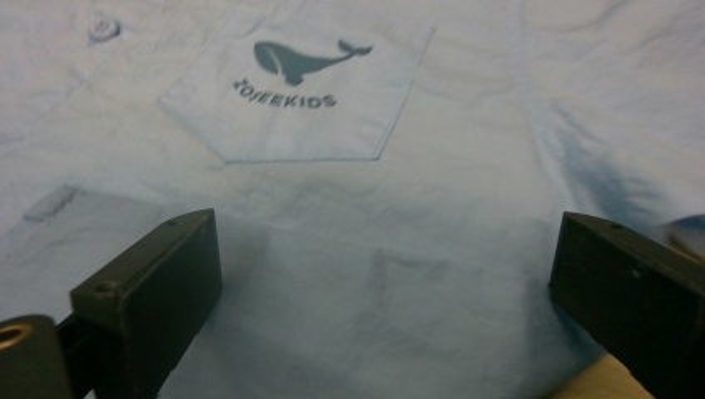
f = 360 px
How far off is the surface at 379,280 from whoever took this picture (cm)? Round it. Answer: About 10 centimeters.
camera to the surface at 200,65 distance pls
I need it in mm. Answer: About 142 millimeters.
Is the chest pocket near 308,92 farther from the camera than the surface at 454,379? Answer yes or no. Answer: Yes.
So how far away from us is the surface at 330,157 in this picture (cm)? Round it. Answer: About 12 centimeters.
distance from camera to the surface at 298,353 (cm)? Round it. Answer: About 9 centimeters.
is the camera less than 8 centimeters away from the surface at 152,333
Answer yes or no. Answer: Yes.
